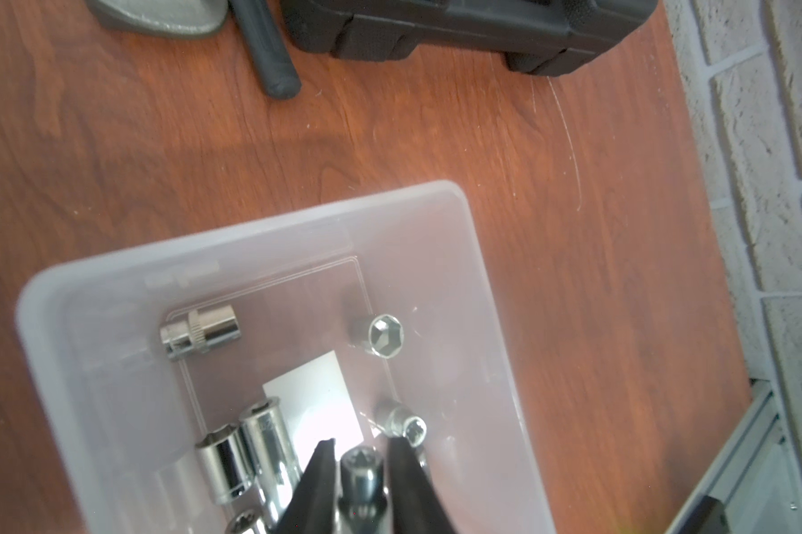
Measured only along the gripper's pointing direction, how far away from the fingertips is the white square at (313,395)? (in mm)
40 mm

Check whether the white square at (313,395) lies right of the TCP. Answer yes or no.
no

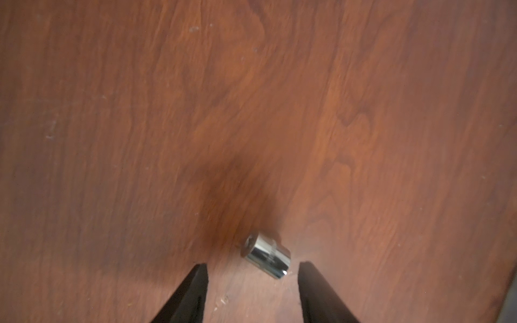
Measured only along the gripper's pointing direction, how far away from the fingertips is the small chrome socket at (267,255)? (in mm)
5 mm

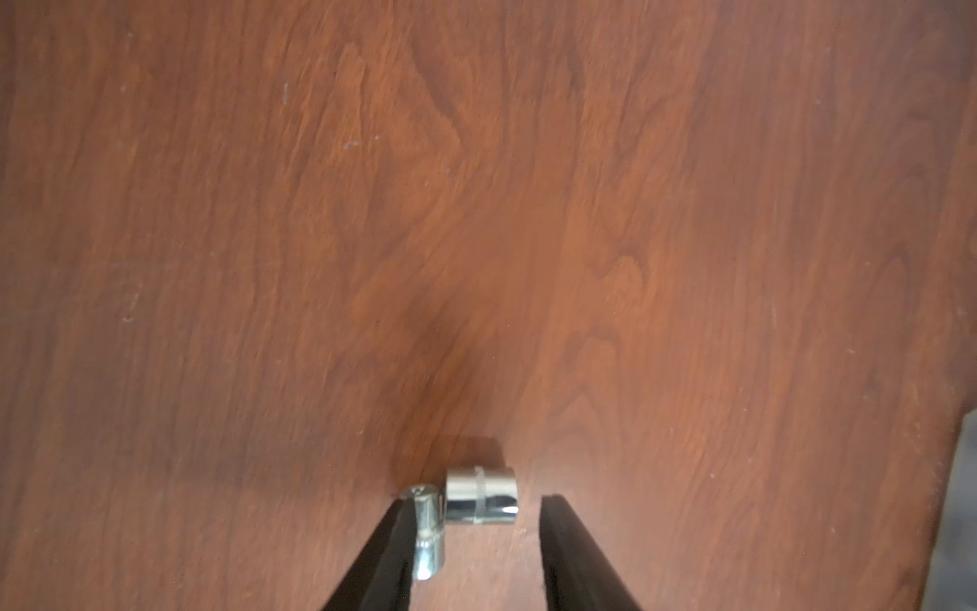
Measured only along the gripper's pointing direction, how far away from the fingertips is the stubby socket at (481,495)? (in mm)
13 mm

